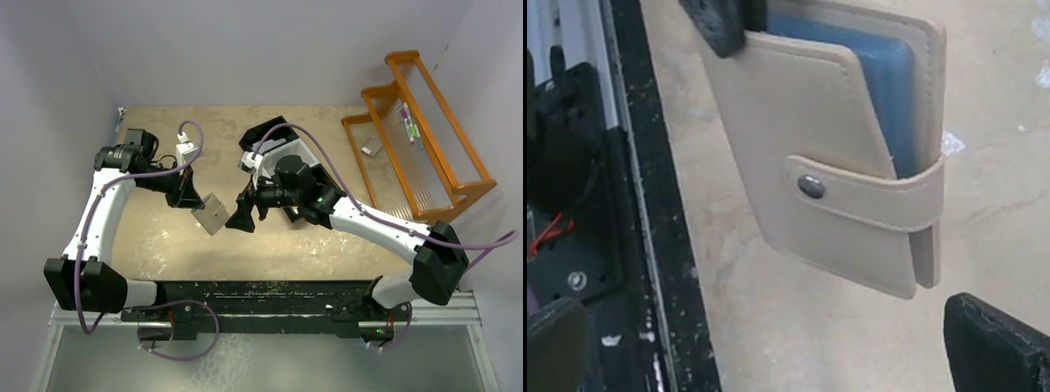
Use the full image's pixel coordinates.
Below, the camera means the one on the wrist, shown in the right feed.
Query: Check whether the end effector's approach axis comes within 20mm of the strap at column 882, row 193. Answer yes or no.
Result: No
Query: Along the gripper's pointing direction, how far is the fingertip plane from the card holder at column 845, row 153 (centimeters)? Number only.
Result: 5.0
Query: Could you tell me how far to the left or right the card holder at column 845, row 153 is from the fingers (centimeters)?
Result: 2.4 right
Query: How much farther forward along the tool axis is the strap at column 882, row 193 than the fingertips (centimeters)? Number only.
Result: 4.4
